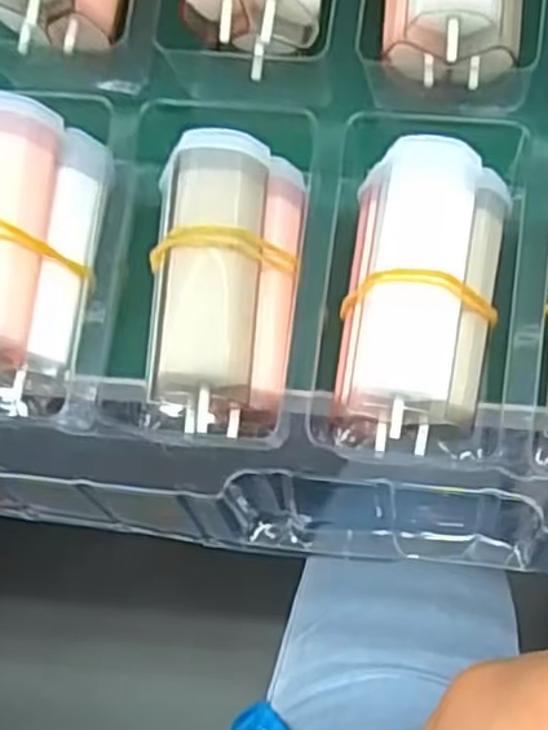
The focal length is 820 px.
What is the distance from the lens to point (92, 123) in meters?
0.236

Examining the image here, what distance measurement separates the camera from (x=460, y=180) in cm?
20.2

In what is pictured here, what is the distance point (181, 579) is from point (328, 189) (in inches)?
30.78

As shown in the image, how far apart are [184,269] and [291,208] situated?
34 mm

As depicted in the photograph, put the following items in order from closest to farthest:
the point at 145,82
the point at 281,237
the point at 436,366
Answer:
the point at 436,366 → the point at 281,237 → the point at 145,82

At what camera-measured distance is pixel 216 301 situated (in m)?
0.205

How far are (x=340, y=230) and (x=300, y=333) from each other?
2.8 cm

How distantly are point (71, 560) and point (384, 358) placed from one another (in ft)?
2.676

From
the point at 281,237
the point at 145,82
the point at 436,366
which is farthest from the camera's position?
the point at 145,82

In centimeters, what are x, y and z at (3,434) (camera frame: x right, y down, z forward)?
(-6.6, 1.9, 21.4)

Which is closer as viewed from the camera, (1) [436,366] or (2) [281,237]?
(1) [436,366]

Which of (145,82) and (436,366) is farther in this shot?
(145,82)

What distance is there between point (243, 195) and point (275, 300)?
26 millimetres

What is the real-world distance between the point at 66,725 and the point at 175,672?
0.436 ft

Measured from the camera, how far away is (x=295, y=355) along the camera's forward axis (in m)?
0.216

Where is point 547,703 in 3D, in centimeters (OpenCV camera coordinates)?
(4.8, 6.0, 13.3)

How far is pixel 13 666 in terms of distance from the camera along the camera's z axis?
0.934 m

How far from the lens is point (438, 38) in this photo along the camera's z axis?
0.221 metres

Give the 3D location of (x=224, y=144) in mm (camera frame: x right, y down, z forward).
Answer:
(-11, -51, 216)

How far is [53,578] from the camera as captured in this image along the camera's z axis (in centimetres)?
93.9

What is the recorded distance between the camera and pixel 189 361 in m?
0.202

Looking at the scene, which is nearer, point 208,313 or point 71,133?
point 208,313

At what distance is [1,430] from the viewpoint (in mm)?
214
